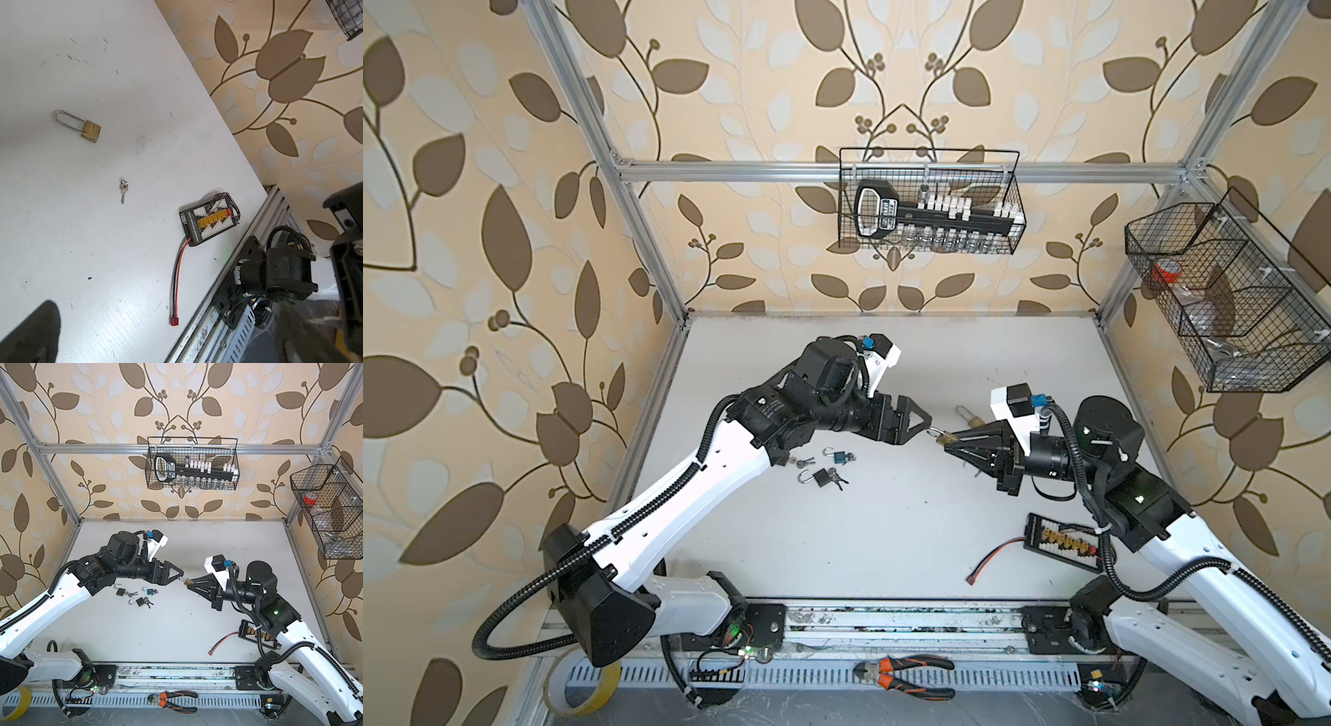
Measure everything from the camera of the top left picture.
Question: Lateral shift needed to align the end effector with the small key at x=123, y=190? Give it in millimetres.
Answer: Estimate: 74mm left.

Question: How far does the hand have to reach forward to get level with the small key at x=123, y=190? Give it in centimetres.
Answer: Something like 30.6cm.

